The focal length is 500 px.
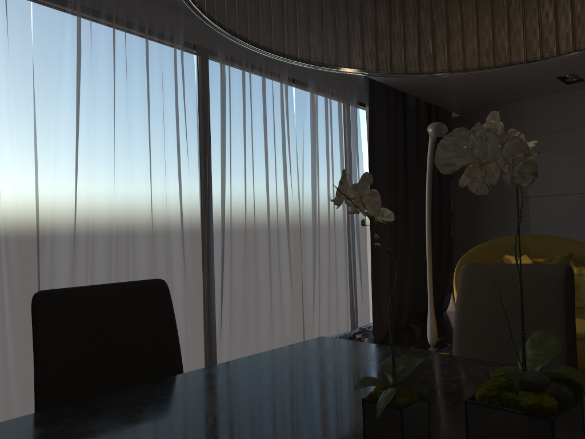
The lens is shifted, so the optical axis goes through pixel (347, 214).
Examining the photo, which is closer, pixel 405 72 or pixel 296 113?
pixel 405 72

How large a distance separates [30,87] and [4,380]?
5.02 ft

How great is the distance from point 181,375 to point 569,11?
1.10m

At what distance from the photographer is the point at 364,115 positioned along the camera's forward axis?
5.63m

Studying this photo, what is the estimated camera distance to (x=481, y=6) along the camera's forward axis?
0.76 m

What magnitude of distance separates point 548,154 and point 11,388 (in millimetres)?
5161

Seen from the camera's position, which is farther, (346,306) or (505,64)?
(346,306)

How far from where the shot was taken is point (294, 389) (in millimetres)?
1054

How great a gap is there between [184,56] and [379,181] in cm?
221

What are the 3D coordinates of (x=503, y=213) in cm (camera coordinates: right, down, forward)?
(183, -1, 592)

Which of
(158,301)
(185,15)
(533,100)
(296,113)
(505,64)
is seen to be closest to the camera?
(505,64)

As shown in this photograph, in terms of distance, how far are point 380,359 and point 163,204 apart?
2498mm

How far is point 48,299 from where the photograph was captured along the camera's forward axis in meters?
1.27

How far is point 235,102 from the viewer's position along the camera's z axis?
13.0 feet

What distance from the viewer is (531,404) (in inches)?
22.3

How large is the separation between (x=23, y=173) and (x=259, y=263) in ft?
6.08

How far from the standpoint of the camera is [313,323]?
15.0 feet

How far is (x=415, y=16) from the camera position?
2.59 ft

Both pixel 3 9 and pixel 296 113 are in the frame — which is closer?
pixel 3 9

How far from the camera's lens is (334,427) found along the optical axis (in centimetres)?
84

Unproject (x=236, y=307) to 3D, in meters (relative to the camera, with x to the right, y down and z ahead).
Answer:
(-0.85, 0.72, 3.87)

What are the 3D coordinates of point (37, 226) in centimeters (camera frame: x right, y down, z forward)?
(-167, 6, 271)

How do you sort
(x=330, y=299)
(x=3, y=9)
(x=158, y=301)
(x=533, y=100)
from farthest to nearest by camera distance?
(x=533, y=100), (x=330, y=299), (x=3, y=9), (x=158, y=301)
